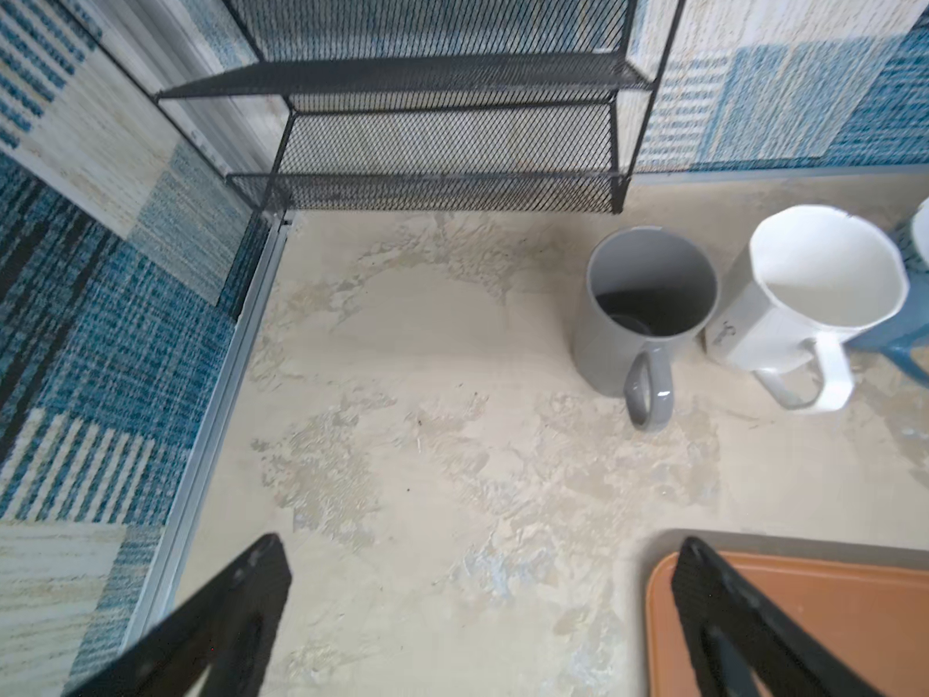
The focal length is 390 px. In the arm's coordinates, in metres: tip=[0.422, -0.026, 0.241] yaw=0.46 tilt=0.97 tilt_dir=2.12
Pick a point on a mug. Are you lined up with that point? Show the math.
Mug: at (651, 286)
Spot straight below the gripper: (517, 562)
Error right in the picture ≈ 0.114 m
Error up in the picture ≈ 0.174 m
Picture right, in the arm's axes = (cos(yaw), sin(yaw)) = (cos(0.46), sin(0.46)) = (0.896, 0.444)
Picture up, in the arm's axes = (-sin(yaw), cos(yaw)) = (-0.444, 0.896)
Move = error right × picture right + error up × picture up = 0.114 × (0.896, 0.444) + 0.174 × (-0.444, 0.896) = (0.025, 0.207) m
New position = tip + move = (0.422, -0.026) + (0.025, 0.207) = (0.447, 0.181) m
Distance to move = √(0.025² + 0.207²) = 0.209 m
Lined up (within 0.02 m)? 0.209 ≥ 0.02, so no
